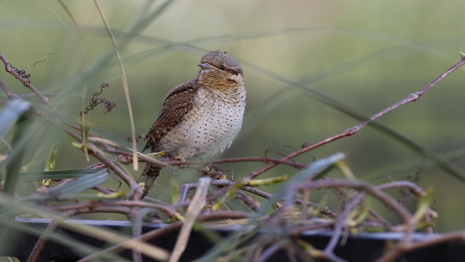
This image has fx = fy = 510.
Say the depth of the narrow grass blade at (58, 174).
39.0 centimeters

Say the depth of pixel (60, 76).
45.1 centimeters

Say the depth of pixel (34, 120).
38.3 centimeters

Say the depth of pixel (414, 166).
42.0 centimeters

What is the direct line distance between pixel (34, 120) and the narrow grass blade at (58, 174)?
4.4 centimeters

